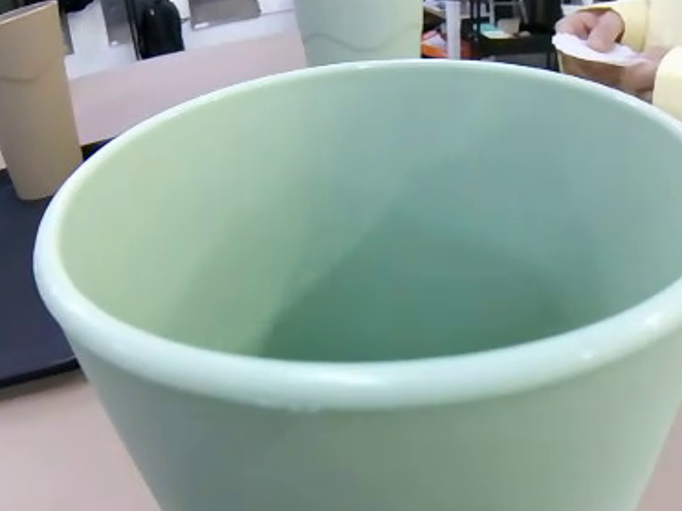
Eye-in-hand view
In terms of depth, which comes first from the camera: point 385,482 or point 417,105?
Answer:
point 385,482
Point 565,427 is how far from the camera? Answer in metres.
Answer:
0.057
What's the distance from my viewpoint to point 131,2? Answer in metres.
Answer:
3.729
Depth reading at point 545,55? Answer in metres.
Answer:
2.807
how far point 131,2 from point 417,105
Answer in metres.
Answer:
4.137
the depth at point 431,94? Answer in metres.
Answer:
0.111
